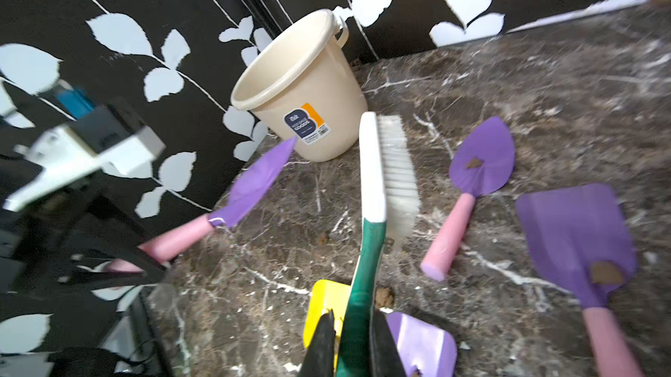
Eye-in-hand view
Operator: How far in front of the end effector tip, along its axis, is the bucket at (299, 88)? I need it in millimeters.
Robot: 328 millimeters
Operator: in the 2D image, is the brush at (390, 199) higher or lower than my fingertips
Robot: higher
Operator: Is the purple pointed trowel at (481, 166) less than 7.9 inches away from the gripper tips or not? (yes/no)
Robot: no
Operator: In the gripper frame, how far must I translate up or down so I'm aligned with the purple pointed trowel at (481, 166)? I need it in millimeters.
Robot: 44 millimeters down
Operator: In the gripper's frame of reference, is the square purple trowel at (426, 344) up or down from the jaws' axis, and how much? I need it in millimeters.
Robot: 150 millimeters down
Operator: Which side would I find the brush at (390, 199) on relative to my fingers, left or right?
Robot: right
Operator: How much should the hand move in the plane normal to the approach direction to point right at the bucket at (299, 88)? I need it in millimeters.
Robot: 74 millimeters left, 30 millimeters up
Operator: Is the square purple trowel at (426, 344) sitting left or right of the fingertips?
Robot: right
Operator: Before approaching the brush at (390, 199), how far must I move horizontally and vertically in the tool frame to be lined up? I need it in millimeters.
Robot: 20 millimeters right, 24 millimeters up
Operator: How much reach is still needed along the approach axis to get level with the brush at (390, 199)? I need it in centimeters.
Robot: 4.4 centimeters
